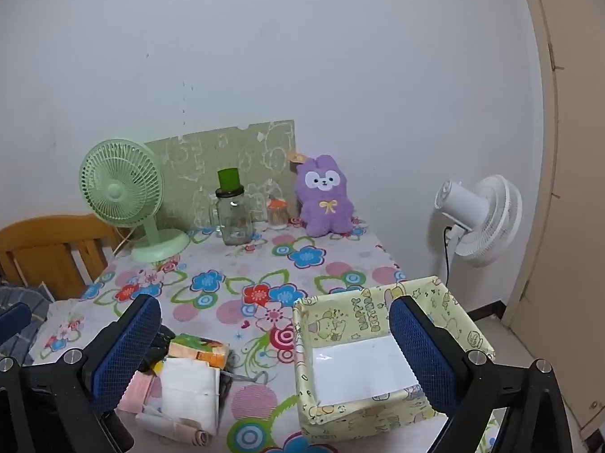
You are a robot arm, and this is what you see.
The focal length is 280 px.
**After a vertical flip (top swapped with bottom), which half of the image would the green desk fan be in, right or left?**
left

**For the slowest grab of the green desk fan, should the gripper parked at the left or right edge of the picture be used?**
right

**Which side of the green lid, right or left from the camera's view, can a gripper come in from sideways with no risk of bumping the purple plush bunny?**
left

**If a flashlight at the green lid were aimed straight at the purple plush bunny, which way across the photo would its beam point, right or left?**
right

